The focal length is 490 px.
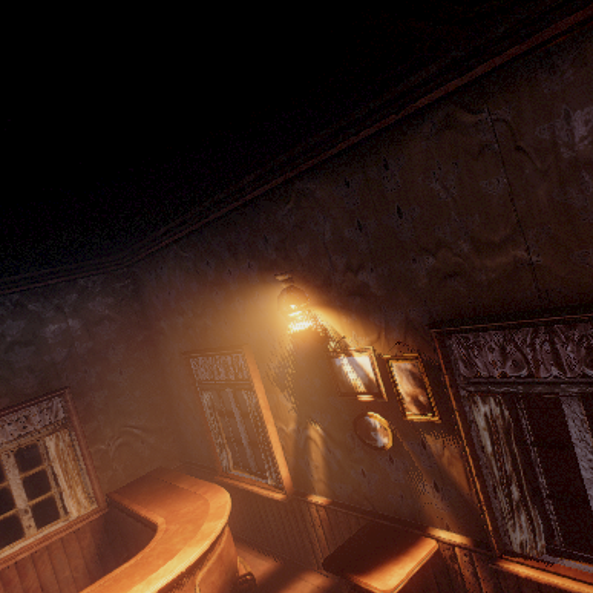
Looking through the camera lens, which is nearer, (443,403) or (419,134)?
(419,134)

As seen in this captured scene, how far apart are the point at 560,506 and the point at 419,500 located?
2.05 meters

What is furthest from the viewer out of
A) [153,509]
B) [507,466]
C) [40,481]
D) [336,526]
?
[40,481]

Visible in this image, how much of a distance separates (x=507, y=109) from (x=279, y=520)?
4.87 m

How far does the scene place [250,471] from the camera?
598 centimetres

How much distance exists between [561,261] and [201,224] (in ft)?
11.9

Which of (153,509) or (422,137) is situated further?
(153,509)

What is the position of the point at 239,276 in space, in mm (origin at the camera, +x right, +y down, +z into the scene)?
(-537, -221, 5012)

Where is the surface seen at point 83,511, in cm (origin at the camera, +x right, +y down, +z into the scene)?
(-256, 260, 665)

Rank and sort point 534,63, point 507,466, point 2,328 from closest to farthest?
1. point 534,63
2. point 507,466
3. point 2,328

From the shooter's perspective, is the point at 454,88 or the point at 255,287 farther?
the point at 255,287

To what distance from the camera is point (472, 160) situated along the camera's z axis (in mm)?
2660

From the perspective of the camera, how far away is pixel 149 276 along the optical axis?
268 inches

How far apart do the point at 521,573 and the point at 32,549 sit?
218 inches

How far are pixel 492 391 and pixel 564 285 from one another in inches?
32.8

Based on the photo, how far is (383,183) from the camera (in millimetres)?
3224

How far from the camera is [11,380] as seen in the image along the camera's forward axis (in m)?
6.43

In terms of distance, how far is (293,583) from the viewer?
5263mm

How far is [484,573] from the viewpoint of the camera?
3.42 metres

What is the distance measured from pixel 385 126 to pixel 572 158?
3.80 ft

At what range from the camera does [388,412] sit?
382 centimetres

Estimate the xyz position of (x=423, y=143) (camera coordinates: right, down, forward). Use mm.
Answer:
(790, -952, 2888)

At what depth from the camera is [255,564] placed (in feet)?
19.2
